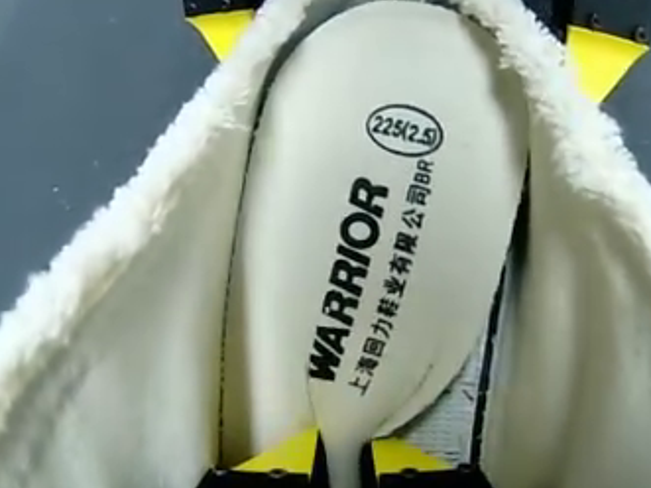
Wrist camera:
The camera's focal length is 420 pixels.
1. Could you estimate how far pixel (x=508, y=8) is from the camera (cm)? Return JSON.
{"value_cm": 7.0}
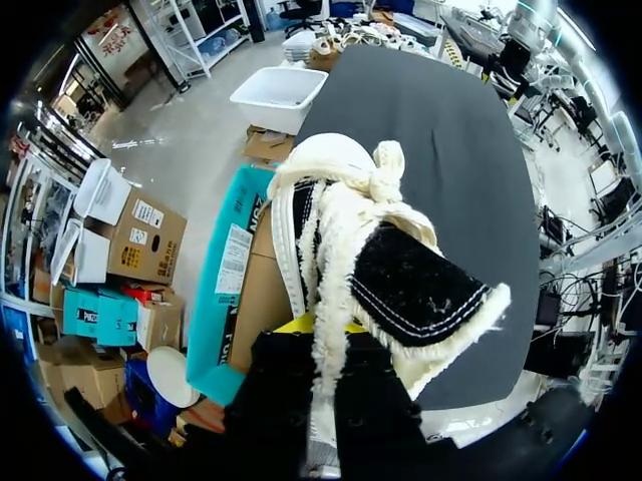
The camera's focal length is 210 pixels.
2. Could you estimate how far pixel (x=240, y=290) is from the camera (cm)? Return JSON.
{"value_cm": 34.7}
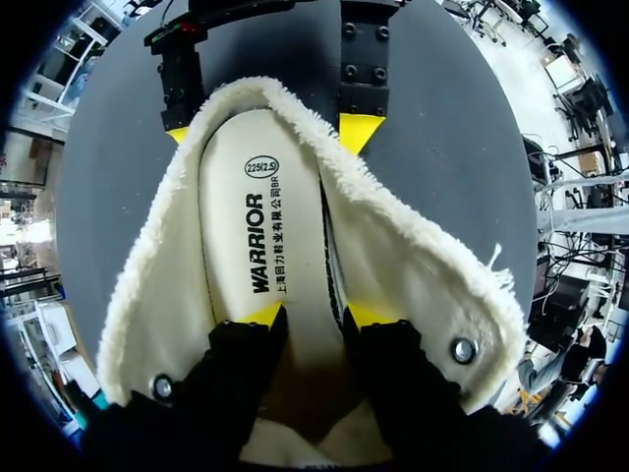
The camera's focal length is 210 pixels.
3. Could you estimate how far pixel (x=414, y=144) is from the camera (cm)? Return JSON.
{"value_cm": 11.5}
